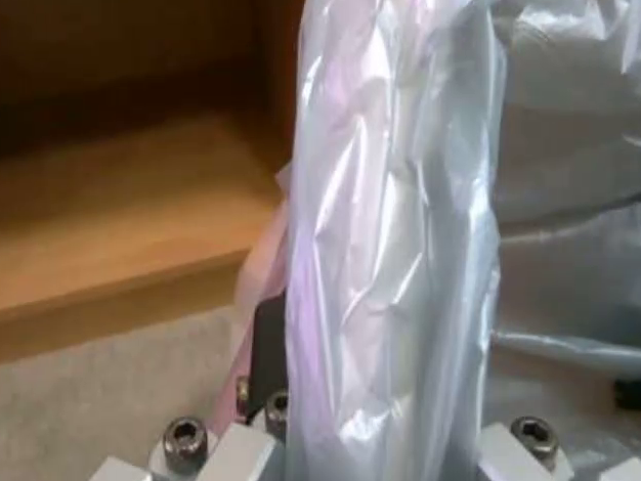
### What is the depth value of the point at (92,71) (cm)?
66.2 cm.

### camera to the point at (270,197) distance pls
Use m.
0.540 m.

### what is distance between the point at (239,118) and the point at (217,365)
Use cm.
24.8 cm.

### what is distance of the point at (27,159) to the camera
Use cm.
57.7 cm.

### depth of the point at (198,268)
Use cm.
49.1 cm.

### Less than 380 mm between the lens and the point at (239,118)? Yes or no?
No.

